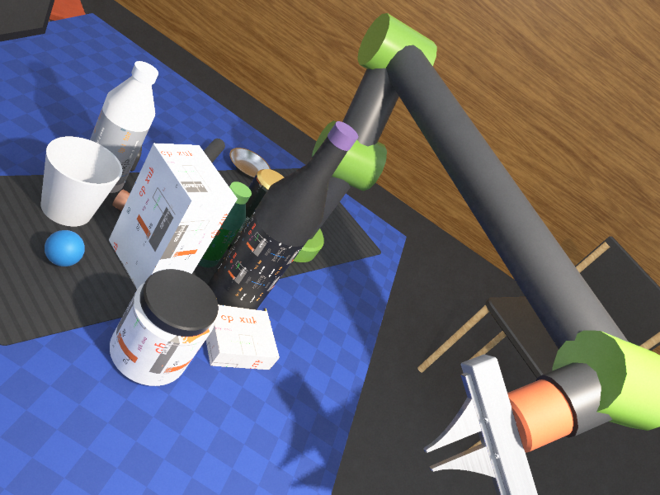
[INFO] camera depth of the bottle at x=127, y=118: 0.722 m
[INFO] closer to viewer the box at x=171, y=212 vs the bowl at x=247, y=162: The box
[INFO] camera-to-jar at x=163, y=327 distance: 0.564 m
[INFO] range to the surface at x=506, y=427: 0.506 m
